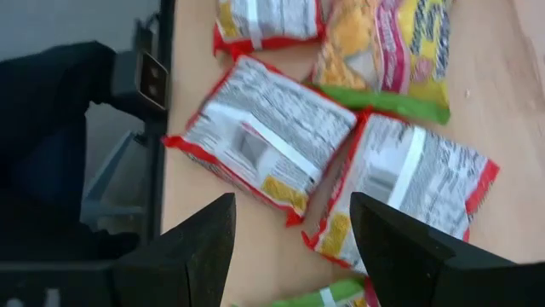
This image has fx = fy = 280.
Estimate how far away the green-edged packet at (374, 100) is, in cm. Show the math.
True span ≈ 9.7 cm
Endpoints: (323, 92), (449, 114)
Span in the image = √((449 − 323)² + (114 − 92)²) = 128 px
Depth = focal length × true span / span in the image = 280 × 9.7 / 128 = 21.2 cm
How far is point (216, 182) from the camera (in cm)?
25.4
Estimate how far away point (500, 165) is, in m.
0.22
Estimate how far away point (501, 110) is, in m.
0.23
